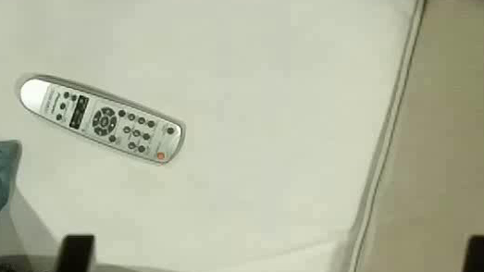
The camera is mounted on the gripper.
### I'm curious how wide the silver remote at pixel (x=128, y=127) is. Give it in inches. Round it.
About 2 in.

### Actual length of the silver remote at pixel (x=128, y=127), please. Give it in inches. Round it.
About 7 in.

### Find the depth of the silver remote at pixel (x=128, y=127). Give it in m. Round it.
About 0.69 m.

